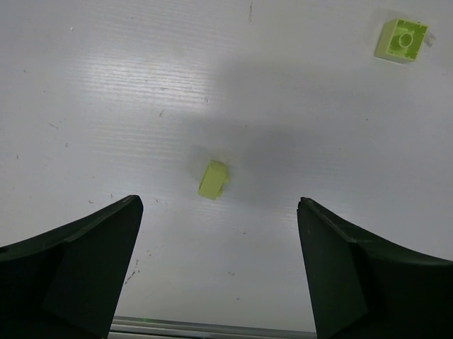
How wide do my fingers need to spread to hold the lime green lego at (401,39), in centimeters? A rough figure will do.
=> Approximately 4 centimeters.
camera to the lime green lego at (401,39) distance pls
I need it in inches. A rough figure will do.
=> Roughly 10 inches from the viewpoint.
